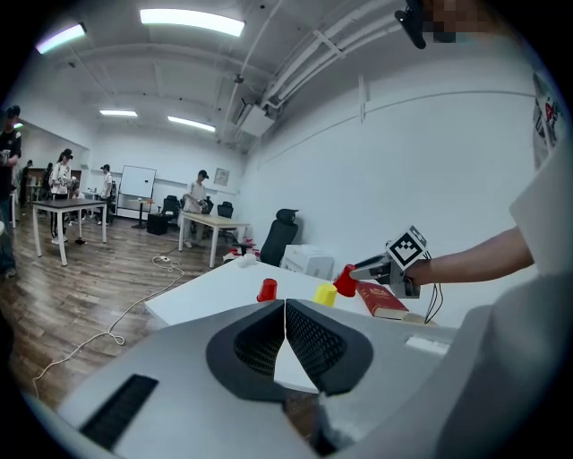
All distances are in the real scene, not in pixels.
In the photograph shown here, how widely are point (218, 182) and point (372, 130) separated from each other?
187.17 inches

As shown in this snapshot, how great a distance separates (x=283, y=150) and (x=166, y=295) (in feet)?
8.106

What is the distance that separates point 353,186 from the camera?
1.008 meters

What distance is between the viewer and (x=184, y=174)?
145.70 inches

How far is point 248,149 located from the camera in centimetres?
432.8

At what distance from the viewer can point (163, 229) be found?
2.899m

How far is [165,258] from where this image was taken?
5.899ft

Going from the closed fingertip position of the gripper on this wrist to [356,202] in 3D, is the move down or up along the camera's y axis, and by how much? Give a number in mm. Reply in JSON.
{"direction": "up", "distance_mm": 282}

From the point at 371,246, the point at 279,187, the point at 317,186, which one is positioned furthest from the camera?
the point at 279,187

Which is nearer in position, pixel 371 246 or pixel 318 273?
pixel 371 246

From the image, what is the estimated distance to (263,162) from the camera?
2921 mm

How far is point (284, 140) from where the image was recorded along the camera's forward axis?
2204 mm

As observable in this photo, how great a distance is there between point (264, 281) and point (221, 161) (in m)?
5.117

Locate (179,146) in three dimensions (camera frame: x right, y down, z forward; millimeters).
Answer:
(-3523, -2820, 3368)

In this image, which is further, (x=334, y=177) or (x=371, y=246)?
(x=334, y=177)

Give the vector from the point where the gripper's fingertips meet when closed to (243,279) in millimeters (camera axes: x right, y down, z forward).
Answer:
(-198, 159, 460)

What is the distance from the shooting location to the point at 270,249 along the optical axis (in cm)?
149.6

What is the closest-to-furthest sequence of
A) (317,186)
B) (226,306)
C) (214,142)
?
(226,306) < (317,186) < (214,142)

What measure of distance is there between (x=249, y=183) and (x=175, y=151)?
2.905 metres

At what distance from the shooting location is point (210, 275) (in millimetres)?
523

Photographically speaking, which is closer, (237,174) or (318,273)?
(318,273)

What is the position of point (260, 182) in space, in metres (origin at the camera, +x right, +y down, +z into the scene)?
(-0.549, -1.082, 2.858)

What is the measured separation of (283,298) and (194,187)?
297.4 cm

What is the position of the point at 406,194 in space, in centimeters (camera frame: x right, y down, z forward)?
(75.1, -22.8, 66.4)

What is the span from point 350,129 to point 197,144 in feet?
16.024

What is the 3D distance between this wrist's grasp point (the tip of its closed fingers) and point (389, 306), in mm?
611

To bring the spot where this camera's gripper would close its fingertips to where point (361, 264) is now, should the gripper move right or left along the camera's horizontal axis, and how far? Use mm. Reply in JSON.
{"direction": "right", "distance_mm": 219}
